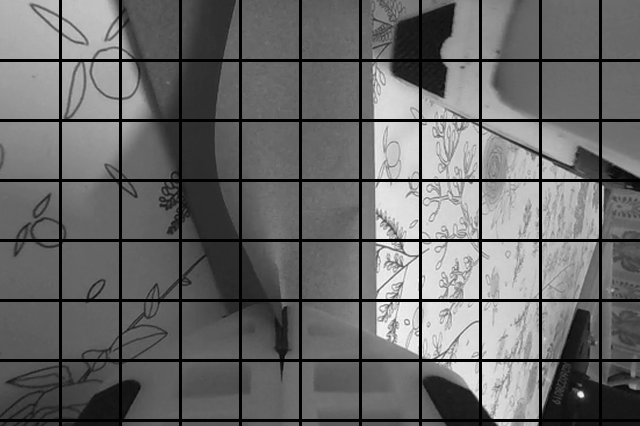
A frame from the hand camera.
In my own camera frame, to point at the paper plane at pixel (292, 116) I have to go up.
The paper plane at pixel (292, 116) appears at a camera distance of 103 mm.
